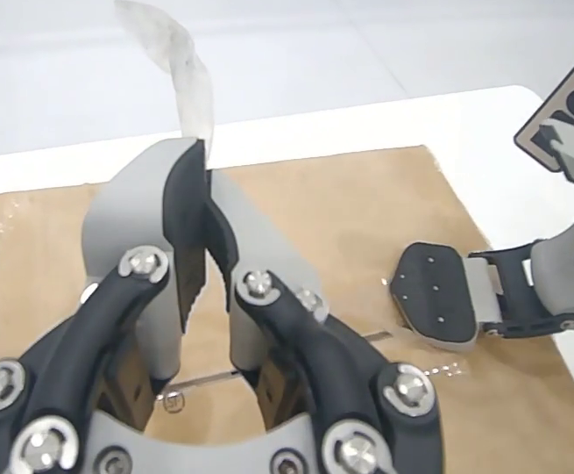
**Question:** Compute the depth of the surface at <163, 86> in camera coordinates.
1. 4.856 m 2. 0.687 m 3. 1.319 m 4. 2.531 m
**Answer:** 3. 1.319 m

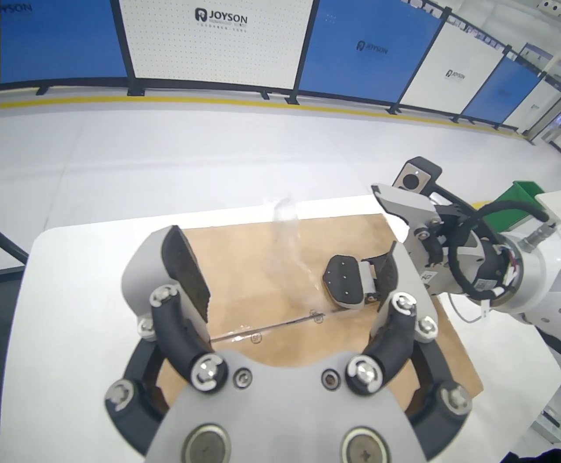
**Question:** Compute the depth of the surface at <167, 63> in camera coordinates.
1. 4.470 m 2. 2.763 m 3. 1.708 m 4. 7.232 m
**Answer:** 3. 1.708 m

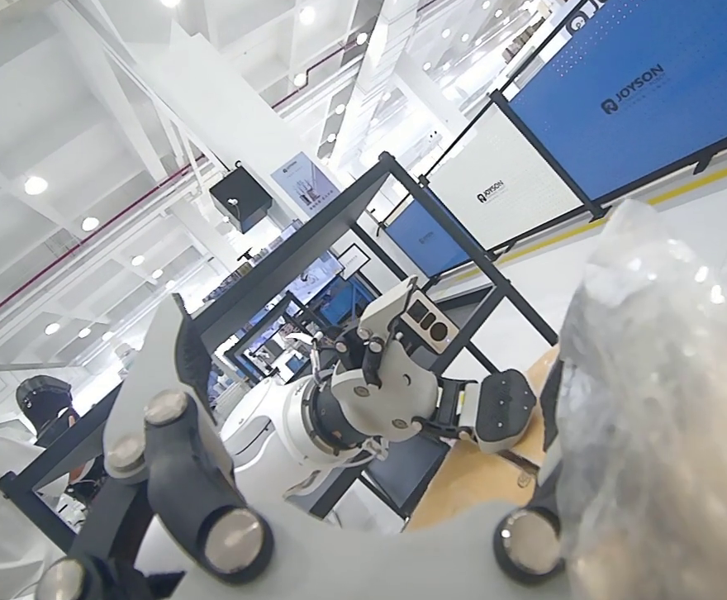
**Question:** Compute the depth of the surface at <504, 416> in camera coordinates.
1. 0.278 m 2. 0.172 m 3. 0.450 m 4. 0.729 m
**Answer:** 1. 0.278 m

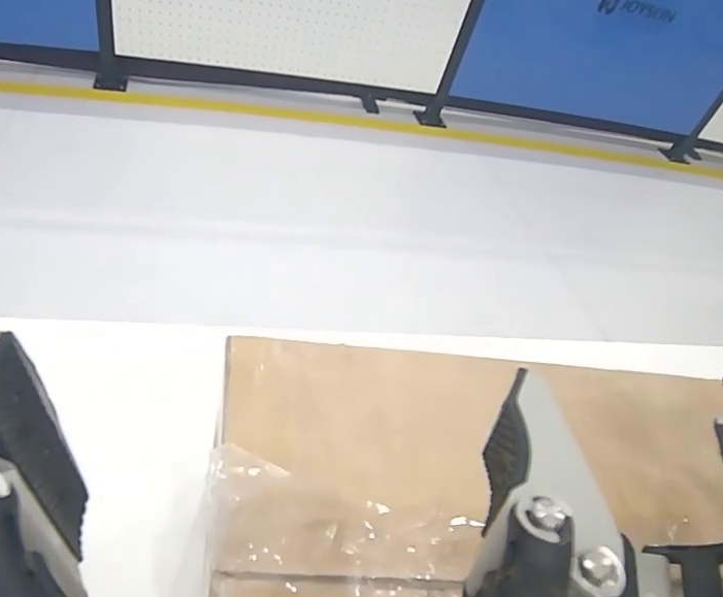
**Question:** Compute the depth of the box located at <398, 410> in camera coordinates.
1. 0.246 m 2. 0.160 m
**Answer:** 1. 0.246 m

